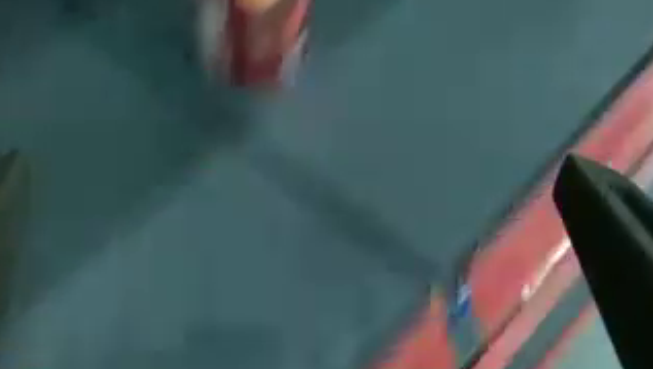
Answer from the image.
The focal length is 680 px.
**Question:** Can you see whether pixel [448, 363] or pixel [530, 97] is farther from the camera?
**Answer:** The farther one is pixel [530, 97].

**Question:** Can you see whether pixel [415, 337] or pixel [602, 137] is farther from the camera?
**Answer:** The farther one is pixel [602, 137].

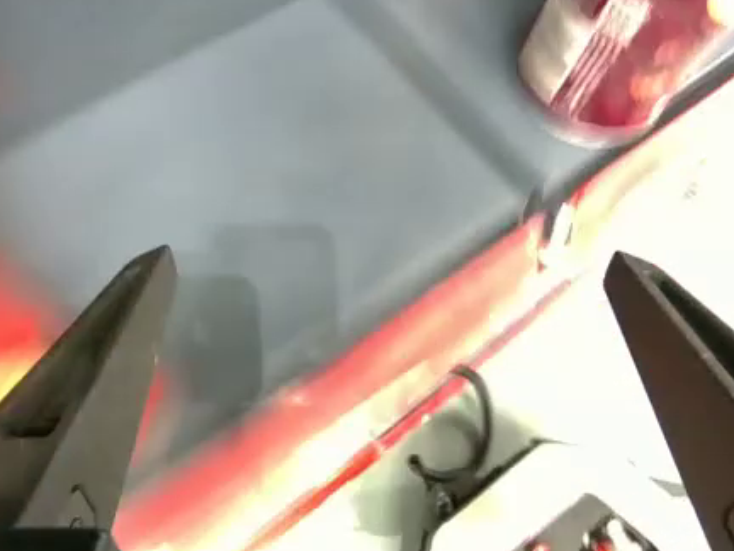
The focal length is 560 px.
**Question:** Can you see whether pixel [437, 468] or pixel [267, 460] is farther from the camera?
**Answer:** The farther one is pixel [437, 468].

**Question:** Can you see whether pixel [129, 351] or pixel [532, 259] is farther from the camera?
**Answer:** The farther one is pixel [532, 259].

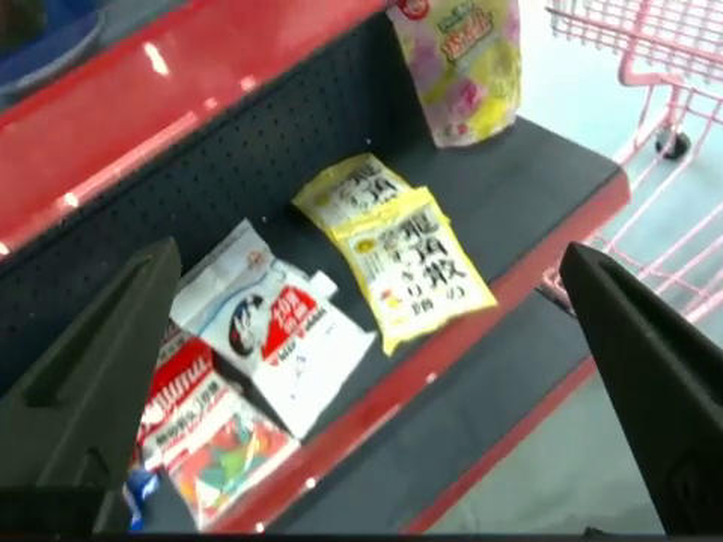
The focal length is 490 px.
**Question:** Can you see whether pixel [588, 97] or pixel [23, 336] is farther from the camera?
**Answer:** The farther one is pixel [588, 97].

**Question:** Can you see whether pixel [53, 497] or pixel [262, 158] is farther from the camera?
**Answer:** The farther one is pixel [262, 158].

